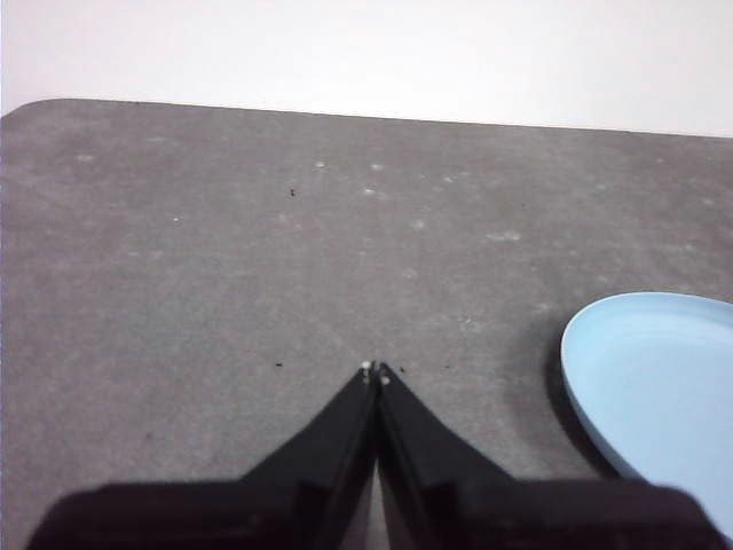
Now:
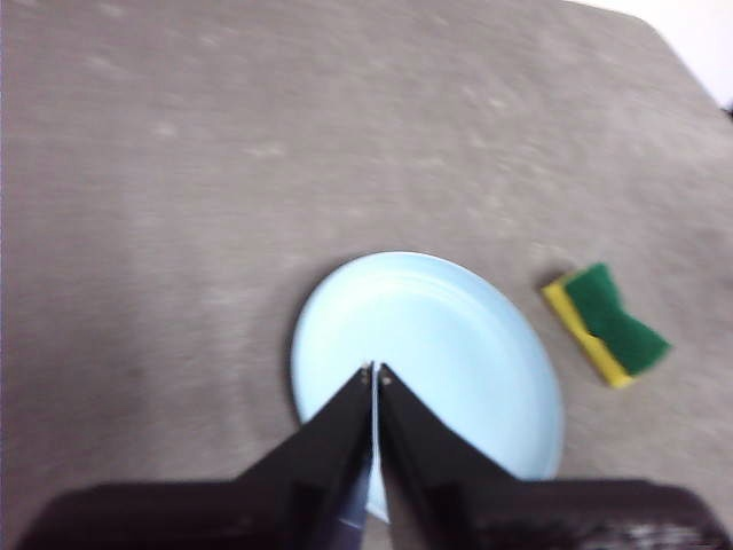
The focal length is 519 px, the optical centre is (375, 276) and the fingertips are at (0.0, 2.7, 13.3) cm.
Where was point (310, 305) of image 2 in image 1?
[567, 337]
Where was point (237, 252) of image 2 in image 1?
[488, 298]
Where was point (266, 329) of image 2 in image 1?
[525, 356]
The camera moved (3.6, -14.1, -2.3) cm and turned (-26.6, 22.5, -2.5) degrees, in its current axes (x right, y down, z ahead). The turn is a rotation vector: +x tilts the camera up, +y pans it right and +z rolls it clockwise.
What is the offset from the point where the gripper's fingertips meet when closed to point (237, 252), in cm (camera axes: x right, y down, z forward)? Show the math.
Same point in image 1: (488, 298)
Lens distortion: small
Without the rotation = (488, 298) rotated by (26.6, -22.5, 2.5) degrees = (283, 41)
Disparity in y = 41 - 252 = -211 px
Pixels from centre = 41 - 276 = -235 px
Depth = (focal length · move down - pixels from centre · move ahead) / disparity = (519 · (-14.1) - (-235) · (-2.3)) / (-211) = (-7317.9 - 540.5) / (-211) = -7858.4 / (-211) = 37.2 cm
Right of the camera = (x - centre x) · depth / focal length = (237 - 375) · 37.2 / 519 = -9.9 cm
Down from the camera = (y - centre y) · depth / focal length = (252 - 276) · 37.2 / 519 = -1.7 cm
Offset = (right, down, depth) - fingertips = (-9.9, -1.7, 37.2) - (0.0, 2.7, 13.3) = (-9.9, -4.4, 23.9) cm
Between the fingers? no
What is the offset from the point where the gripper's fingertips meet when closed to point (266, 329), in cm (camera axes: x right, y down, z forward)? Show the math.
Same point in image 1: (525, 356)
Lens distortion: small
Without the rotation = (525, 356) rotated by (26.6, -22.5, 2.5) degrees = (317, 109)
Disparity in y = 109 - 329 = -220 px
Pixels from centre = 109 - 276 = -167 px
Depth = (focal length · move down - pixels from centre · move ahead) / disparity = (519 · (-14.1) - (-167) · (-2.3)) / (-220) = (-7317.9 - 384.1) / (-220) = -7702 / (-220) = 35.0 cm
Right of the camera = (x - centre x) · depth / focal length = (266 - 375) · 35.0 / 519 = -7.4 cm
Down from the camera = (y - centre y) · depth / focal length = (329 - 276) · 35.0 / 519 = 3.6 cm
Offset = (right, down, depth) - fingertips = (-7.4, 3.6, 35.0) - (0.0, 2.7, 13.3) = (-7.4, 0.9, 21.7) cm
Between the fingers? no
